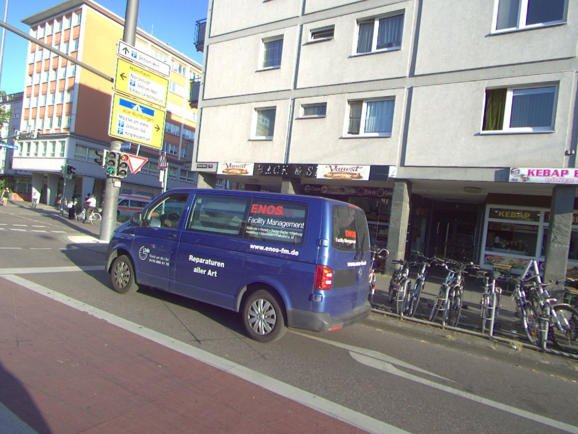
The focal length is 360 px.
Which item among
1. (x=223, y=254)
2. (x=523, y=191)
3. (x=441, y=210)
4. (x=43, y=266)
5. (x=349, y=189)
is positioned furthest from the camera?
(x=441, y=210)

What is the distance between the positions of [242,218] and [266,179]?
10.9 meters

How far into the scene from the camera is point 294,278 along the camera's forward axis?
4.36 metres

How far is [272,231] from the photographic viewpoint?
464 cm

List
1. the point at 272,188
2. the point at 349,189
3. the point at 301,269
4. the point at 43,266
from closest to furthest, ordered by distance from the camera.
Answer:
the point at 301,269 → the point at 43,266 → the point at 349,189 → the point at 272,188

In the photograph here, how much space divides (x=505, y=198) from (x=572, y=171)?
3.02 metres

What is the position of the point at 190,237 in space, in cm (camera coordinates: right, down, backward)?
(-147, 30, -533)

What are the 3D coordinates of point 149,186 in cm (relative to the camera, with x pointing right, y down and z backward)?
(-1928, -400, -4927)

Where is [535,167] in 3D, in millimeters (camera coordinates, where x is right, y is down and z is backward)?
(6616, -1263, -9604)

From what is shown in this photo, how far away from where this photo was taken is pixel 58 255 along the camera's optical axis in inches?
358

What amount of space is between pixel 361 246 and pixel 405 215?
753 centimetres

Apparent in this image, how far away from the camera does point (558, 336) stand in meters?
6.38

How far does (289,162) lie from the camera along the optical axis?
545 inches

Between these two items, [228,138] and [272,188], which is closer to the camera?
[228,138]

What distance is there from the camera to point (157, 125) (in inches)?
555

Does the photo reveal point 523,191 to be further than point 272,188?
No

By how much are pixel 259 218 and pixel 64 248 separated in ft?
27.6

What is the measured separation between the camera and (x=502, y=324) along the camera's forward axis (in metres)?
6.66

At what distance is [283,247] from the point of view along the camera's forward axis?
4.50m

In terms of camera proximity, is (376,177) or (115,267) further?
(376,177)

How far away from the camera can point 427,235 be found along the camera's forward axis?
16.2 meters

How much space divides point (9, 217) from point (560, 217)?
74.6 feet

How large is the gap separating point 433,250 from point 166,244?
1423 cm
